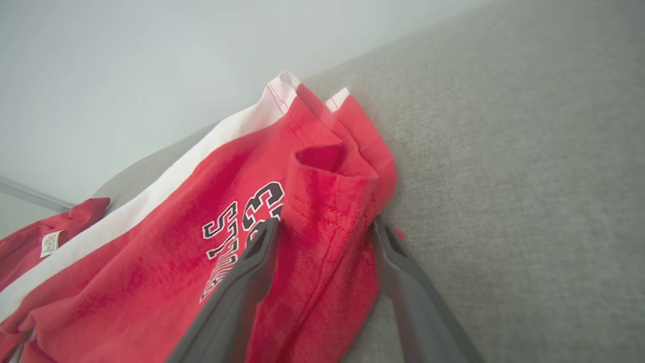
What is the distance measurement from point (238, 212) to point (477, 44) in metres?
0.16

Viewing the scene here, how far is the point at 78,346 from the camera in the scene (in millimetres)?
137

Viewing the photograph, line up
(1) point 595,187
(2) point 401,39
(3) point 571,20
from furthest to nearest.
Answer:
(2) point 401,39, (3) point 571,20, (1) point 595,187

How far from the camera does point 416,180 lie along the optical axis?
4.26 inches

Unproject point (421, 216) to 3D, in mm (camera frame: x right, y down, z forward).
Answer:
(40, 6, 99)

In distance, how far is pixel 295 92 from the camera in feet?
0.53

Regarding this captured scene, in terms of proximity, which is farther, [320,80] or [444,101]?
[320,80]

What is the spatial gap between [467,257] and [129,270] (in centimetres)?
17.2

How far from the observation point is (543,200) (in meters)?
0.08

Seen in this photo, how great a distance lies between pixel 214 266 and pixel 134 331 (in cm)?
5.2

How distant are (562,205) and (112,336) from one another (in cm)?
21.3

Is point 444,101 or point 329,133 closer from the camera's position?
point 444,101

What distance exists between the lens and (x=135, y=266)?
0.14 meters

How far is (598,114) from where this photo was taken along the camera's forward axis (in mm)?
82

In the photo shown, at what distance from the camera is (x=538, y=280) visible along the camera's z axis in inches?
2.79

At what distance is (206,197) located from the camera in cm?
15.1

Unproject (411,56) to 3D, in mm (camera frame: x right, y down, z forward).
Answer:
(57, -92, 156)

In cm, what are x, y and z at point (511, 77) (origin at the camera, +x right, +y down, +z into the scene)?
(8.6, -5.6, 10.9)

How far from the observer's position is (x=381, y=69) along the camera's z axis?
6.53 inches

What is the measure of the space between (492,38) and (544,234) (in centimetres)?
11.2

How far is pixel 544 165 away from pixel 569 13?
0.09 m

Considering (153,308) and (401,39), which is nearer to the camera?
(153,308)

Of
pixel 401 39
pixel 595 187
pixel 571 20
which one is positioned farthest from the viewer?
pixel 401 39
